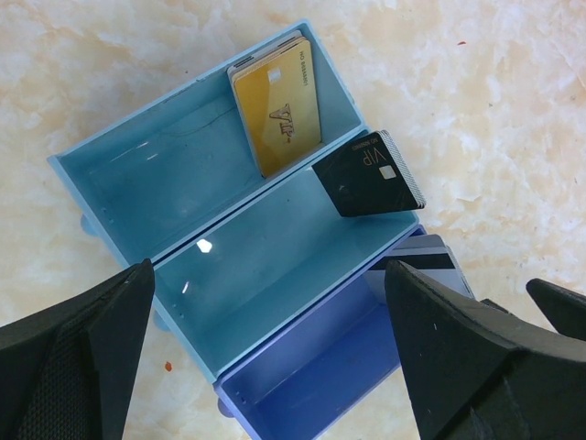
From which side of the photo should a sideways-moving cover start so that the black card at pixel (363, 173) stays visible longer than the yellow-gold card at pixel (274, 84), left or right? left
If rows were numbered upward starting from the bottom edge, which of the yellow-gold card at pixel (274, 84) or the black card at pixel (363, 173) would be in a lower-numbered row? the black card
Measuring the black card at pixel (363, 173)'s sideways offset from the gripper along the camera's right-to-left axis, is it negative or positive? negative
